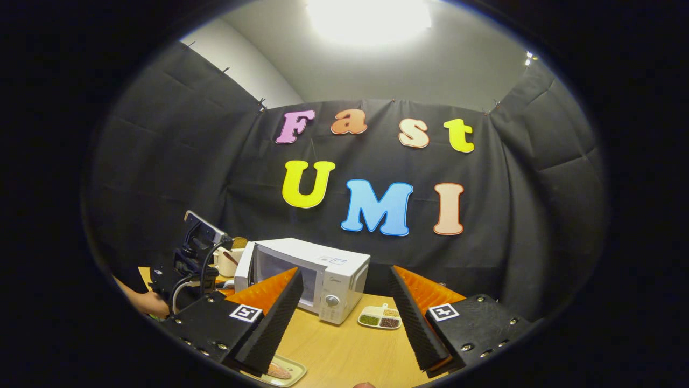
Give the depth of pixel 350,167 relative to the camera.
approximately 92.6 centimeters

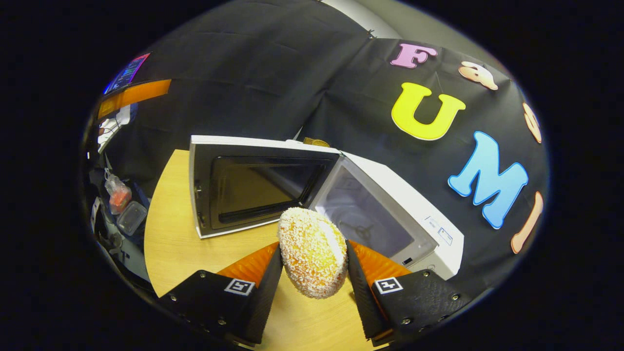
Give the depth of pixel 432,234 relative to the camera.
approximately 19.0 centimeters

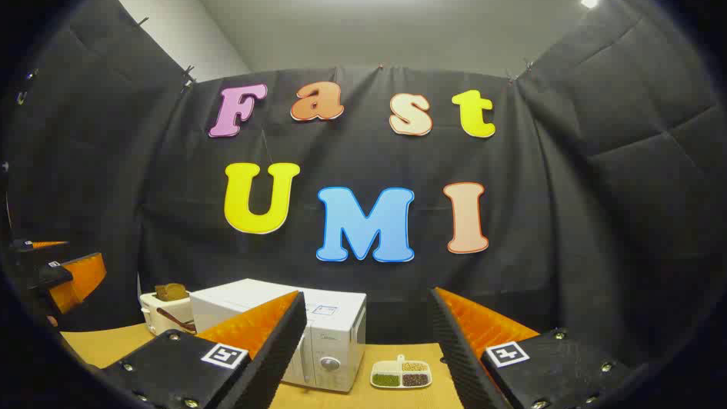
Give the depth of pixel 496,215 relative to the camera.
approximately 81.5 centimeters

